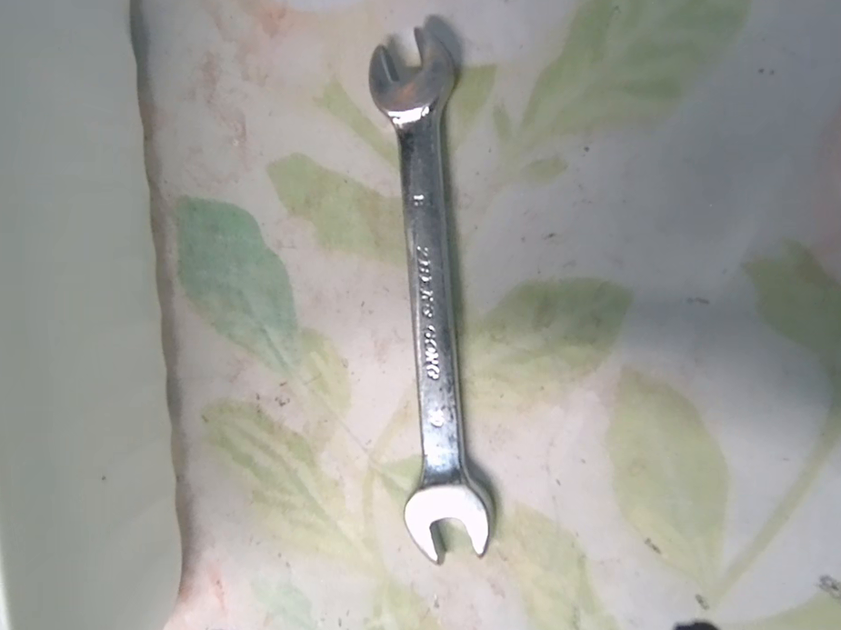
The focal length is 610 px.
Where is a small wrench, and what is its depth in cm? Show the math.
Position in the image: (411, 99)
Edges: (412, 72), (447, 519)
Apparent size = sqrt((447 - 412)^2 + (519 - 72)^2) = 448 px
Real size: about 10.4 cm
Depth = focal length * real size / apparent size = 610 * 10.4 / 448 = 14.2 cm
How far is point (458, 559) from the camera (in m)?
0.163
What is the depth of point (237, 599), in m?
0.186
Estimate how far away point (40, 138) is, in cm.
12.7
